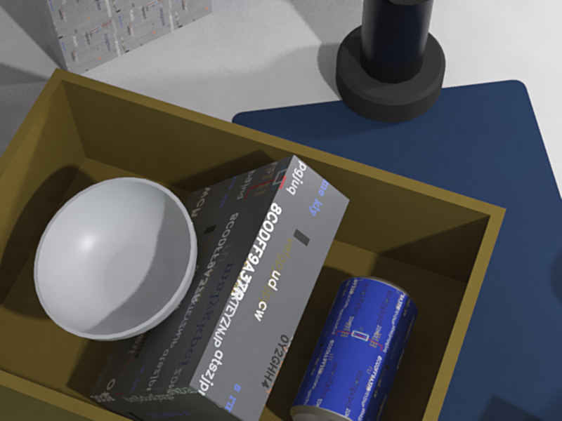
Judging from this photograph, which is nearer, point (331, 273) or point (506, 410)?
point (506, 410)

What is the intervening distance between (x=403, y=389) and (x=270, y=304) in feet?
0.545

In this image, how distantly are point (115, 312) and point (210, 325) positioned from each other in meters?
0.116

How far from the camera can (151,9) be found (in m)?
1.000

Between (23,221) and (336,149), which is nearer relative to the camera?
(23,221)

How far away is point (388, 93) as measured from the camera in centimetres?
95.7

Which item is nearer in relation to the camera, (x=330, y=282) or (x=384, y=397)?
(x=384, y=397)

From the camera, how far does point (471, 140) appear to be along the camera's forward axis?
972 millimetres

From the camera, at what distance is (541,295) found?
892mm

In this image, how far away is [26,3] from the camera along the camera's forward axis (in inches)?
41.87

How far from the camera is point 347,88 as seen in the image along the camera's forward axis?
0.970 m

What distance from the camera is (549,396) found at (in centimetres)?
84.8

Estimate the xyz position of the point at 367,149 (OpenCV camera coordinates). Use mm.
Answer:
(79, -56, 969)

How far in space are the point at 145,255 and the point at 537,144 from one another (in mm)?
382

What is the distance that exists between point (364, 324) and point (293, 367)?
3.37 inches

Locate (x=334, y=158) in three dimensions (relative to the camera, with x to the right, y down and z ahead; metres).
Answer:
(0.042, -0.040, 0.822)

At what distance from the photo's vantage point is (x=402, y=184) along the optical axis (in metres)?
0.809
